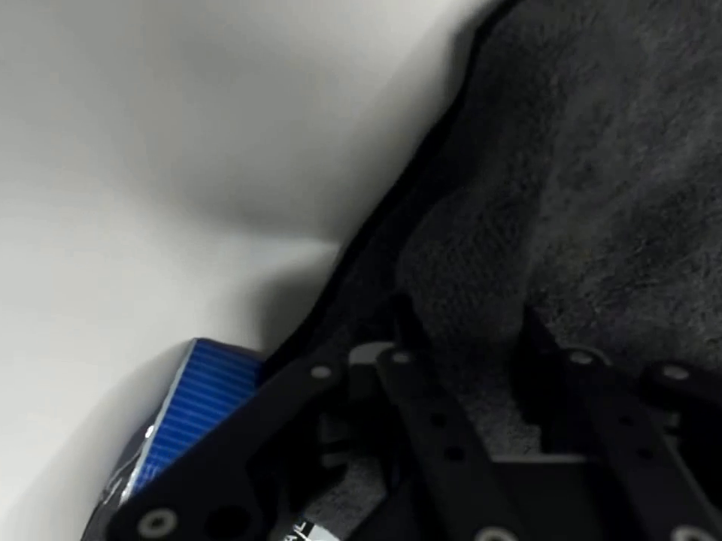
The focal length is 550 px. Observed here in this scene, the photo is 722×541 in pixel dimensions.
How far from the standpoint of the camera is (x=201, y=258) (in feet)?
0.597

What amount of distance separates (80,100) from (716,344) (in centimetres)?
19.6

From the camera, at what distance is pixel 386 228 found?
18.4 centimetres

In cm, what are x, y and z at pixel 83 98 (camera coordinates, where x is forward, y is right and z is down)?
(15.7, -8.0, -4.9)

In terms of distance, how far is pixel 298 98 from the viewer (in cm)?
16.9

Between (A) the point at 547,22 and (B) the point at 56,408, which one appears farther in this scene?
(B) the point at 56,408

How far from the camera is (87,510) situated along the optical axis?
0.210 metres

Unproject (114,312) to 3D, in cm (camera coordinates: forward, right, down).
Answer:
(18.3, -8.2, 1.4)

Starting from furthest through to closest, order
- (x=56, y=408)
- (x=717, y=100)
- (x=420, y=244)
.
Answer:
(x=56, y=408)
(x=717, y=100)
(x=420, y=244)

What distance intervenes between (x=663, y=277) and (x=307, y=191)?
0.111 metres

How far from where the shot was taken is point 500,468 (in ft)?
0.306

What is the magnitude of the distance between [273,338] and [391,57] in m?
0.103

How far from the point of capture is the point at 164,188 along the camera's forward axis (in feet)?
0.562

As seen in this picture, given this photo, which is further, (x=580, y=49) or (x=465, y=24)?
(x=465, y=24)

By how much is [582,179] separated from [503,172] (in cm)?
3.1

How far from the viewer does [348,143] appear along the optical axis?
0.583ft

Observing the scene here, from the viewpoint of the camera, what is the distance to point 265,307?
193mm

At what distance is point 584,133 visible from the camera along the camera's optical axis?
156 millimetres

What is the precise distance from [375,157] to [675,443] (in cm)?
11.5

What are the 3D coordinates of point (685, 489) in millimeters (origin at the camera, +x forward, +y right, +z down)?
(79, 46, 31)

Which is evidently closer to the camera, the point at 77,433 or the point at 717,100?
the point at 717,100

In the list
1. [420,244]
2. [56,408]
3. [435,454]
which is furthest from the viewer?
[56,408]

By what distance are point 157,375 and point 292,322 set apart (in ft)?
0.167
